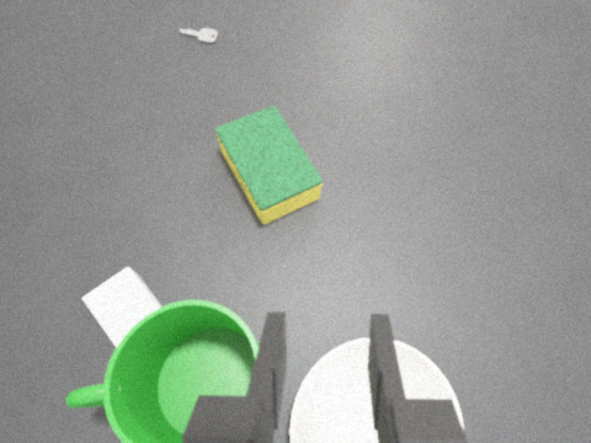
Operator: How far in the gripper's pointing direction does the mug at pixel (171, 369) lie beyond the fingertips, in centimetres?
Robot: About 14.1 cm
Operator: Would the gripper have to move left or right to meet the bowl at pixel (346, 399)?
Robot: Right
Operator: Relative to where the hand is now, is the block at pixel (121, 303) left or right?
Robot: Left
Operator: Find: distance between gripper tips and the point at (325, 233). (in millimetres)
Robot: About 257 mm
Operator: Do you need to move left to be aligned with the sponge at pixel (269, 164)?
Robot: Yes
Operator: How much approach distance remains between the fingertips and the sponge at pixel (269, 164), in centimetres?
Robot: About 25.7 cm
